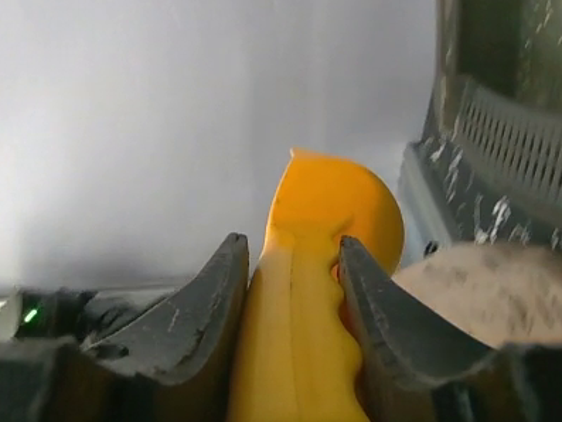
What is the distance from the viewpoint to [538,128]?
1.121ft

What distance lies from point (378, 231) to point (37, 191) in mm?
807

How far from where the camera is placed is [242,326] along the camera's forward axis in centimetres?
11.0

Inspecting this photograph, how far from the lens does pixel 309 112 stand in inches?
31.85

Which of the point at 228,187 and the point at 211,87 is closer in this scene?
the point at 211,87

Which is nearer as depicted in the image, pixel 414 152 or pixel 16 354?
pixel 16 354

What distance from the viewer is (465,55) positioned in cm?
46.5

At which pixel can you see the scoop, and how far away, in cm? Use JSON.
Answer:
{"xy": [306, 366], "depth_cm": 9.1}

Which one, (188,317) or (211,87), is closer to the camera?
(188,317)

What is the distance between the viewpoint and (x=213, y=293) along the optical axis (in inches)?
3.97

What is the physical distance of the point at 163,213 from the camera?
927mm

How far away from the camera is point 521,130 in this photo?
1.191ft

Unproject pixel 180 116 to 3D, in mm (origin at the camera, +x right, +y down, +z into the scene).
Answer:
(-144, -136, 798)

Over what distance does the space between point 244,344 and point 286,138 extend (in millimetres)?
750

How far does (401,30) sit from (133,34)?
13.85 inches

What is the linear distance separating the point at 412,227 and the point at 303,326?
77.9cm

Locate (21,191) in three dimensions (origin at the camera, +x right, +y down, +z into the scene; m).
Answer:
(-0.400, -0.031, 0.871)

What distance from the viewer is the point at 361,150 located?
867 mm
